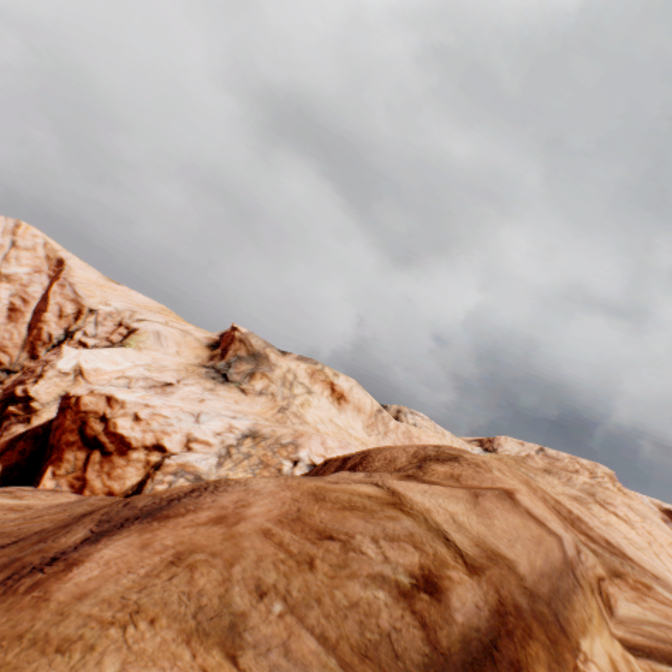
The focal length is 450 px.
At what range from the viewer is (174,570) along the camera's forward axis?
293 cm

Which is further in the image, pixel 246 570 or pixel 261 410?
pixel 261 410

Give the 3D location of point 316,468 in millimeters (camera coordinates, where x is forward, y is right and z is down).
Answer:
(10205, -399, 3082)

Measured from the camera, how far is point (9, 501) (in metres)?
9.94

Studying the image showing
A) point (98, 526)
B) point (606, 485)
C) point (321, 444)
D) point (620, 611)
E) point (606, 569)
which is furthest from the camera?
point (321, 444)

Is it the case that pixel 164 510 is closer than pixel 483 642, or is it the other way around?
pixel 483 642

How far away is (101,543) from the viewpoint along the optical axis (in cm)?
358

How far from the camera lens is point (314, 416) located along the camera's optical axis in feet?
113

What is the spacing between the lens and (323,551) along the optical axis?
3.74m

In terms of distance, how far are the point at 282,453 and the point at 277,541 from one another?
68.3 feet

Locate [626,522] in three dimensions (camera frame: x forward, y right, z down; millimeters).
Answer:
(9668, 6769, 4389)

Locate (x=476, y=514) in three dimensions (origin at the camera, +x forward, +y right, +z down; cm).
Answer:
(483, 159, 203)

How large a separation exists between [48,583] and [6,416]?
29.4 metres

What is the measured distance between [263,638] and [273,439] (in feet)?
75.2

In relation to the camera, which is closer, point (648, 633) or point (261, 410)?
point (648, 633)

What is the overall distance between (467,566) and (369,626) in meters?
1.10

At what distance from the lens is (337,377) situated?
3982cm

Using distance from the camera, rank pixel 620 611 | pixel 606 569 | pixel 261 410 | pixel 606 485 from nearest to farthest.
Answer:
1. pixel 620 611
2. pixel 606 569
3. pixel 606 485
4. pixel 261 410

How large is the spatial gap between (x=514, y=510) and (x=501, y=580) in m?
1.57

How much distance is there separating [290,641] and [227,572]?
0.65 m

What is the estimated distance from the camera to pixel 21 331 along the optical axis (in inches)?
1495

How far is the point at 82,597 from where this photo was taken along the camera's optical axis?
8.45 ft

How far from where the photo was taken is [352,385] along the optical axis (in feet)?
133
